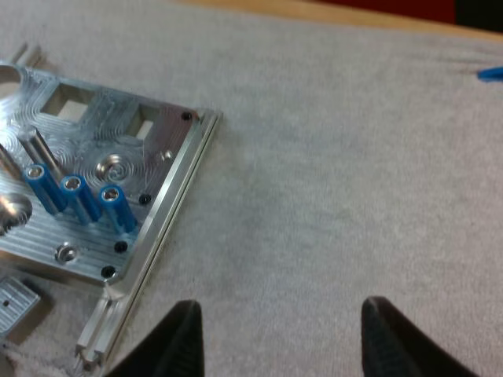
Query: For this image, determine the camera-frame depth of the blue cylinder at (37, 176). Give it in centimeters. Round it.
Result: 37cm
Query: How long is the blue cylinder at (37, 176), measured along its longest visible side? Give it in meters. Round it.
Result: 0.05m
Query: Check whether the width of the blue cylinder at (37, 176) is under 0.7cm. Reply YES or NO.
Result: NO
